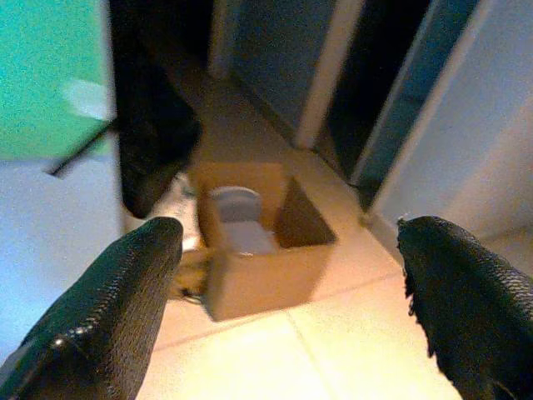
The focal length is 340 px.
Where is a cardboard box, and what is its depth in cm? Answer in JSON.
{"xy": [246, 283], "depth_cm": 85.9}
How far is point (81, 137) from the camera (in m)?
0.421
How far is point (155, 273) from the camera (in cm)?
7.6
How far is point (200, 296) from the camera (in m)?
0.955
